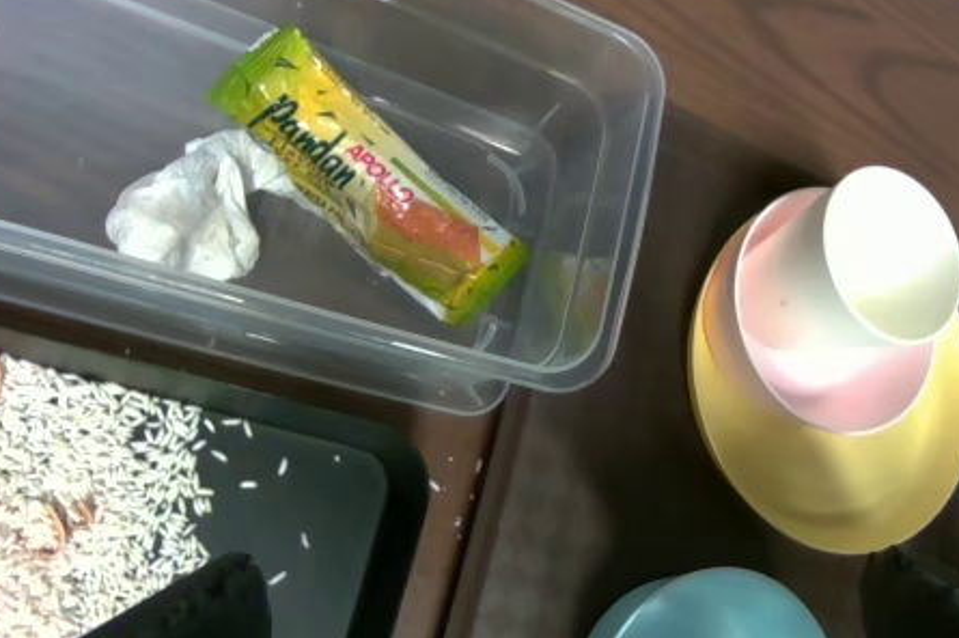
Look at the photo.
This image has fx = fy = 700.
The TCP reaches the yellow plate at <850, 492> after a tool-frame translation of 15.3 centimeters right, 16.4 centimeters down and 22.8 centimeters forward.
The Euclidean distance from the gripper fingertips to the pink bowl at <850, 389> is 30.2 centimeters.
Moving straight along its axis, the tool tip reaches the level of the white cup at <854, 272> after 20.7 centimeters.
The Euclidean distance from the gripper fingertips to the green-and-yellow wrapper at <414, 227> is 22.7 centimeters.
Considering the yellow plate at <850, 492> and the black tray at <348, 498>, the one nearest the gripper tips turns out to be the black tray.
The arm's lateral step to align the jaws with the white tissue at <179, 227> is 13.6 centimeters left.
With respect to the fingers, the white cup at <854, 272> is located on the right.
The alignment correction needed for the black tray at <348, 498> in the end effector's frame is 8.8 centimeters left and 11.3 centimeters down.
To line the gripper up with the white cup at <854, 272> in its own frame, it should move 12.4 centimeters right and 3.2 centimeters down.
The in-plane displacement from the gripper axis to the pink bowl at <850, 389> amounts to 14.8 centimeters right and 10.8 centimeters down.
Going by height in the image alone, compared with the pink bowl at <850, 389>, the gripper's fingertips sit lower.
